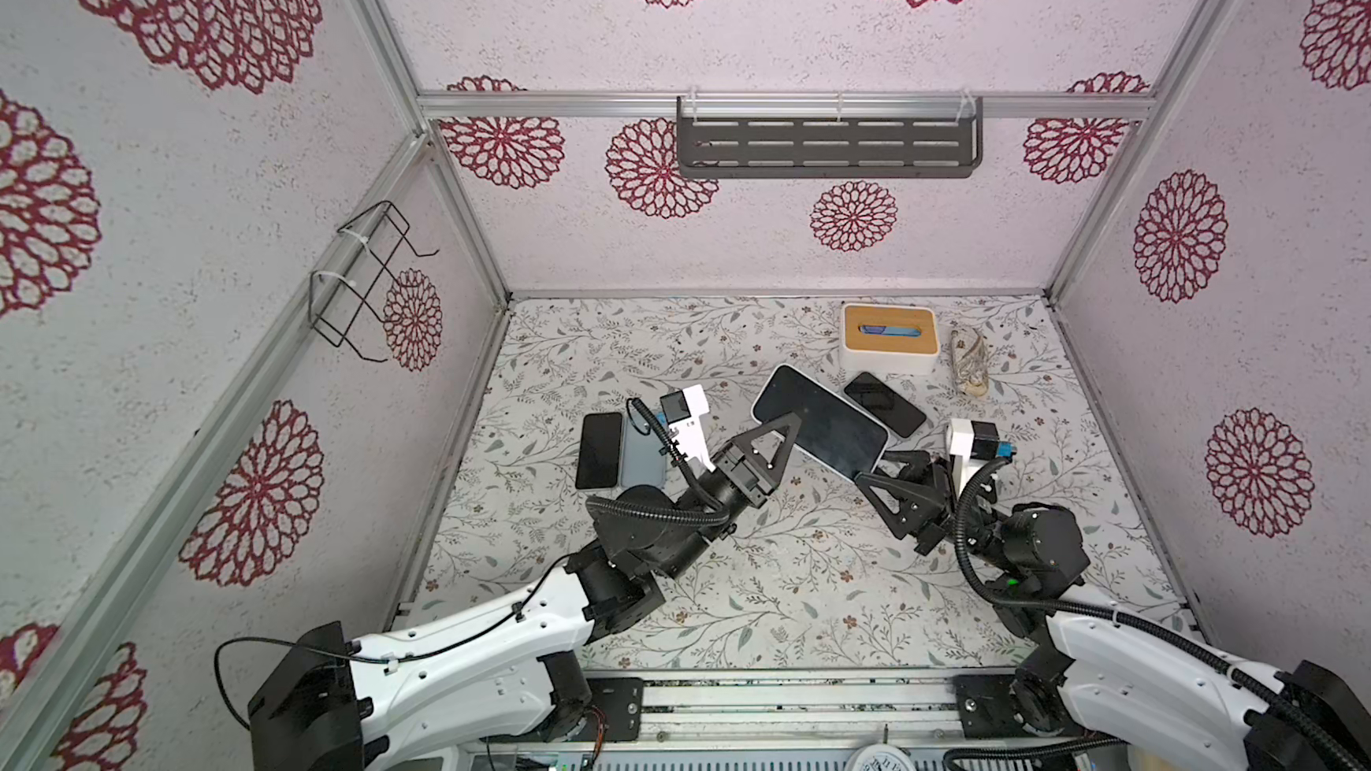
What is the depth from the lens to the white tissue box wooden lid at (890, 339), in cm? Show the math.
Opposite edges: (839, 339), (941, 339)
Actual size ≈ 18.8 cm
Apparent size = 941 - 839 = 102 px
Focal length ≈ 590 px
Depth = focal length × actual size / apparent size = 590 × 18.8 / 102 = 108.7 cm
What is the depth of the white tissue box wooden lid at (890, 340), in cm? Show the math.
Opposite edges: (890, 304), (890, 375)
Actual size ≈ 13.7 cm
Apparent size = 375 - 304 = 71 px
Depth = focal length × actual size / apparent size = 590 × 13.7 / 71 = 113.8 cm
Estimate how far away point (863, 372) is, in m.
1.106
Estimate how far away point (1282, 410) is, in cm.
76.2
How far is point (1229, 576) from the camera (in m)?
0.837
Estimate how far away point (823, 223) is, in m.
1.161
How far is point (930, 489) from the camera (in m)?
0.613
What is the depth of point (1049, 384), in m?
1.097
